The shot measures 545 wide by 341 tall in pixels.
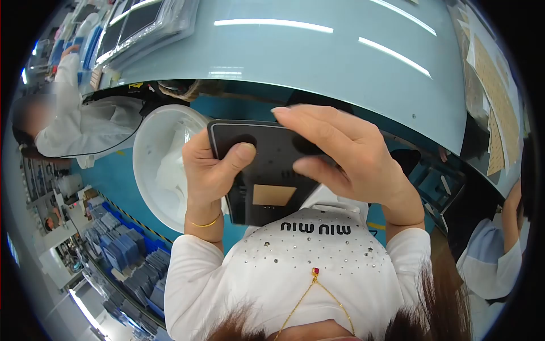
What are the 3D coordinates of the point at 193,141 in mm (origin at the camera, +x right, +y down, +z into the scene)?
(-72, -34, 152)

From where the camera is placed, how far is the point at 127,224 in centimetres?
163.0

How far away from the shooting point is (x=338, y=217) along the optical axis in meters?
0.254

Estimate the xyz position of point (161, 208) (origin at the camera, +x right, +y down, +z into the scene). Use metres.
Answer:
(-0.504, 0.147, 0.702)

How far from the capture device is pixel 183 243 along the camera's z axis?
261 mm

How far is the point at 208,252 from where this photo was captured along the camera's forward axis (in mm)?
273

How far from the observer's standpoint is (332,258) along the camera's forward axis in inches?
7.93

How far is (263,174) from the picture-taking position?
12.28 inches

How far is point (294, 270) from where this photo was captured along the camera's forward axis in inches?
7.41

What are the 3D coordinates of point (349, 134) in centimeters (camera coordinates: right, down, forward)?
(6.4, -3.4, 12.4)

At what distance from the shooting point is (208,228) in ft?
0.935

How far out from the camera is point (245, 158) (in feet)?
0.507
